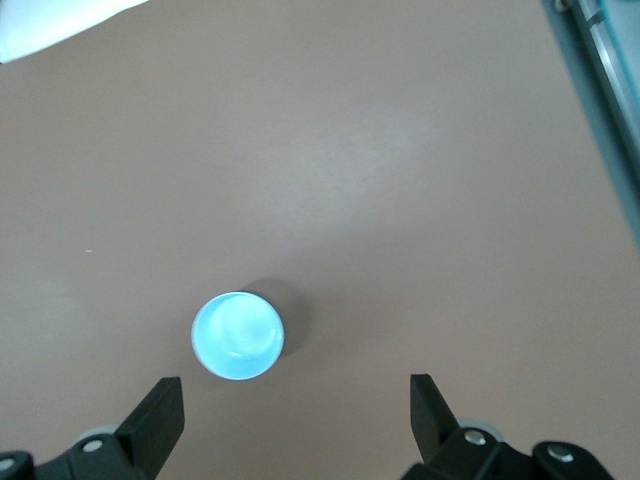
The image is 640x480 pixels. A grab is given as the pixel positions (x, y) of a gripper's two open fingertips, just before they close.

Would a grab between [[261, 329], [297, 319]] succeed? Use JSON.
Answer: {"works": true}

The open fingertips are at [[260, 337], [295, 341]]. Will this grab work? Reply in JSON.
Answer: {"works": true}

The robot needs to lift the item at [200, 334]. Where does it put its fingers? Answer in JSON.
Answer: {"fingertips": [[261, 345], [282, 360]]}

